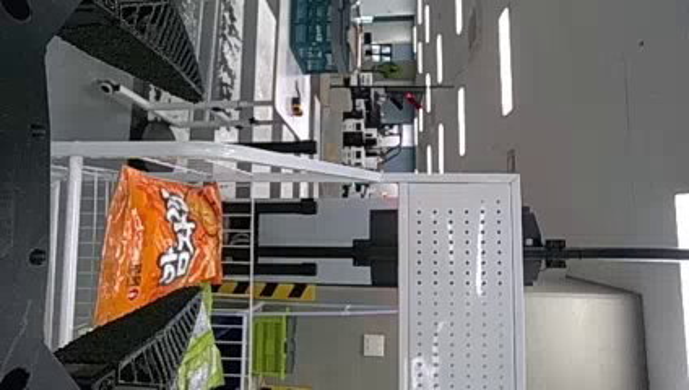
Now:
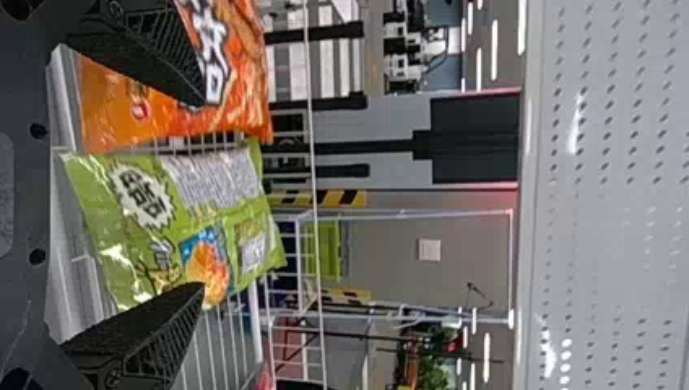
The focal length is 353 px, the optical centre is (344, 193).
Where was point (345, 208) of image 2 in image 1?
[294, 302]
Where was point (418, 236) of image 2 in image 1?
[363, 331]
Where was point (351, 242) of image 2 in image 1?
[297, 338]
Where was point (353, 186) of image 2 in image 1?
[303, 280]
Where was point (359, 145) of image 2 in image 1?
[306, 250]
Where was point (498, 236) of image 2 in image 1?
hidden
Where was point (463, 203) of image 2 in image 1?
hidden
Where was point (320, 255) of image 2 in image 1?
[266, 351]
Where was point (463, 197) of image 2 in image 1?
hidden
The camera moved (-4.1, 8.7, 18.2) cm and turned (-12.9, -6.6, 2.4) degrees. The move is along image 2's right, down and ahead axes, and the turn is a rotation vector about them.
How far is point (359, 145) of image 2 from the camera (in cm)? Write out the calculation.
Same point in image 1: (306, 250)
Lens distortion: small
With the camera's turn undone = (306, 250) rotated by (12.9, 6.6, -2.4) degrees = (348, 171)
Shift in y = 171 − 145 = 26 px
Pixels from centre = 171 − 193 = -22 px
Depth = (focal length × move down − pixels from centre × move ahead) ÷ shift = (353 × 8.7 − (-22) × 18.2) ÷ 26 = (3071.1 − (-400.4)) ÷ 26 = 3471.5 ÷ 26 = 133.5 cm
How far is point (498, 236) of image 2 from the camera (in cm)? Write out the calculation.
Same point in image 1: hidden, so can't triangulate
Depth ≈ 198.9 cm
